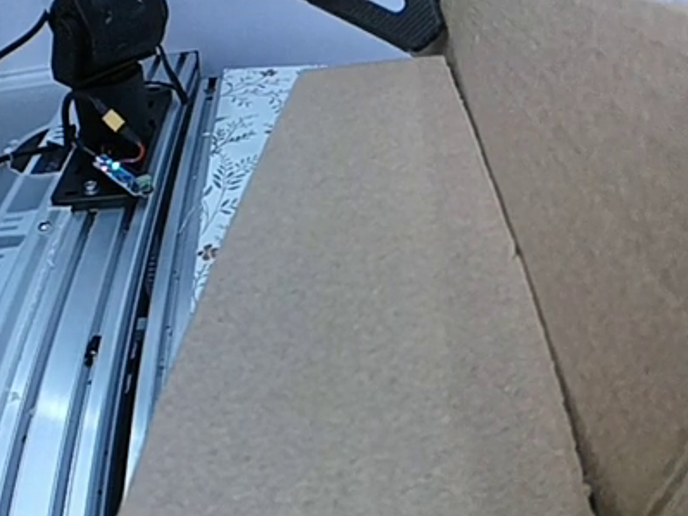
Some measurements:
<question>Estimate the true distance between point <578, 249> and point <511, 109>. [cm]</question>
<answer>about 4.1 centimetres</answer>
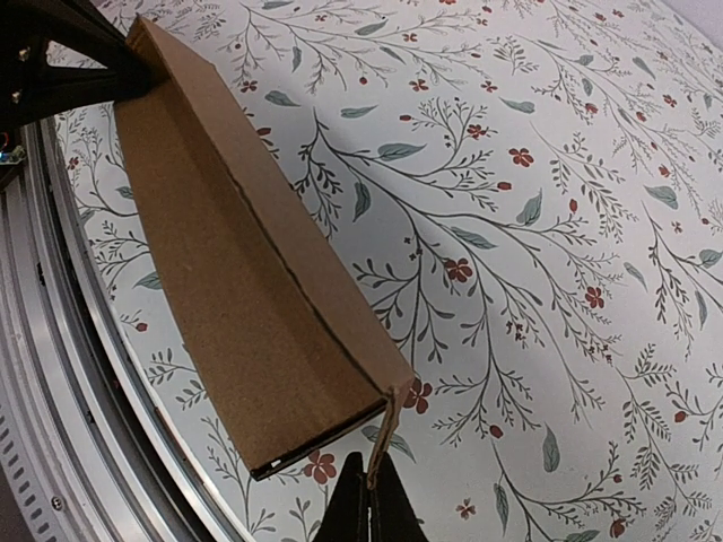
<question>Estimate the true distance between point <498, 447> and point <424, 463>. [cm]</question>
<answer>about 4.1 centimetres</answer>
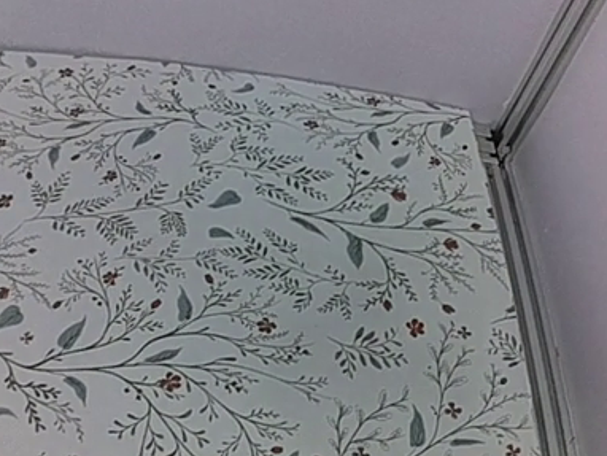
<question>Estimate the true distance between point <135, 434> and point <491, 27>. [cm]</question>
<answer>about 54.3 centimetres</answer>
